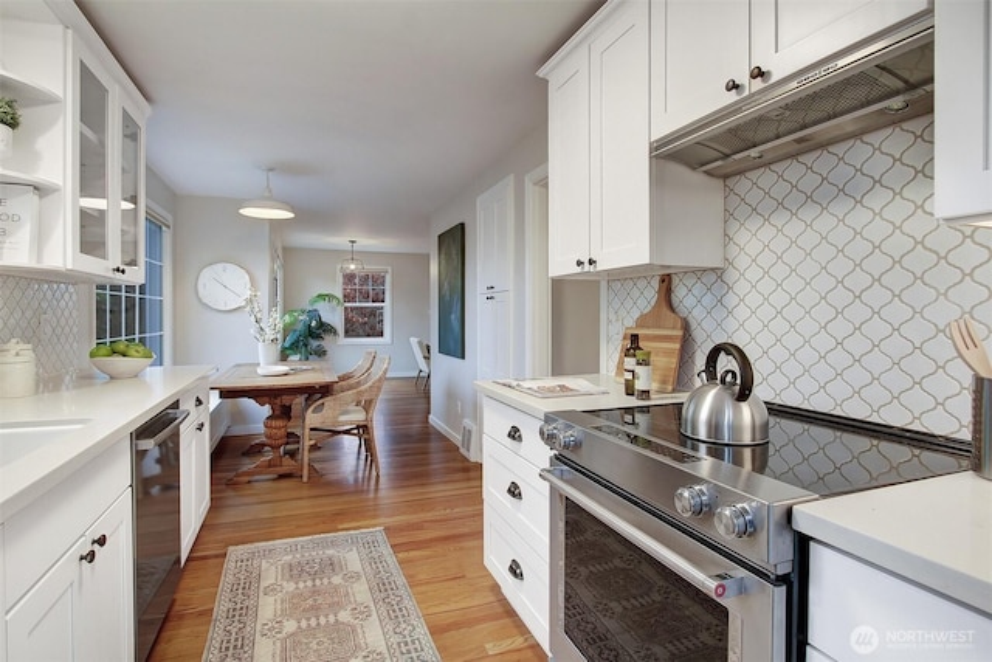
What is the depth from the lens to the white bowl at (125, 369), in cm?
230.7
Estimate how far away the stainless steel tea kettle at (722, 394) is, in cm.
119.7
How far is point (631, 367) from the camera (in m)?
1.824
